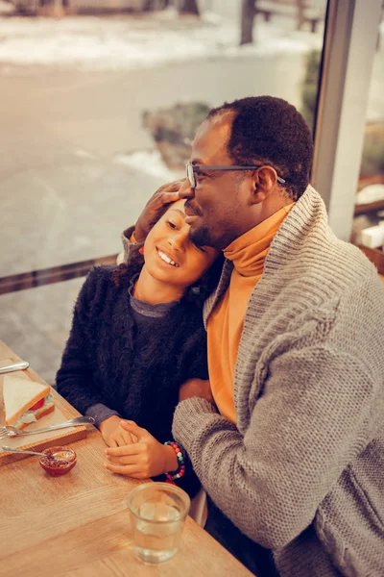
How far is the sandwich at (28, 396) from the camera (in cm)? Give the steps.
Edge pixels: (19, 372), (19, 426)
Real size ≈ 11.7 cm
Apparent size = 426 − 372 = 54 px
Focal length ≈ 640 px
Depth = focal length × real size ÷ apparent size = 640 × 11.7 ÷ 54 = 138.7 cm
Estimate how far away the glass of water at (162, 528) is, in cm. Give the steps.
Edge pixels: (157, 482), (157, 563)
Real size ≈ 13.3 cm
Apparent size = 563 − 482 = 81 px
Depth = focal length × real size ÷ apparent size = 640 × 13.3 ÷ 81 = 105.1 cm
